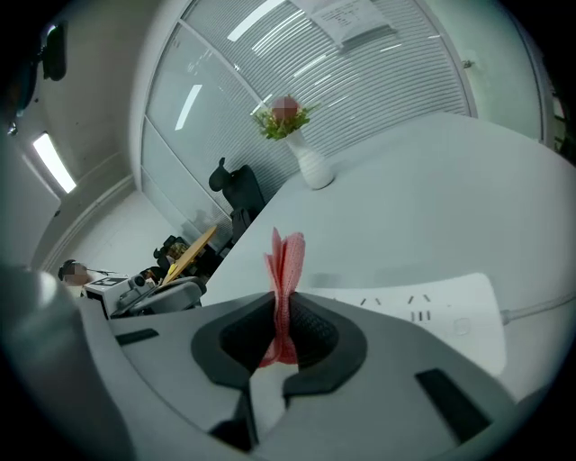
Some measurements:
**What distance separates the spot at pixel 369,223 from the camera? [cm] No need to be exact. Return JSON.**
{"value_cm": 21}

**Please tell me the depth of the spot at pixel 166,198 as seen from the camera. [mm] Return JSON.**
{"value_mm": 1959}

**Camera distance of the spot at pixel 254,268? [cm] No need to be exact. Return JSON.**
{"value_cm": 33}

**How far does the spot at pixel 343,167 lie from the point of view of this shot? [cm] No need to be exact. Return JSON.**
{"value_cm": 48}

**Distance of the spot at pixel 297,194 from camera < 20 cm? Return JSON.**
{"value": false}

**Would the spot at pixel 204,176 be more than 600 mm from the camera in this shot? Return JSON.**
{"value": true}

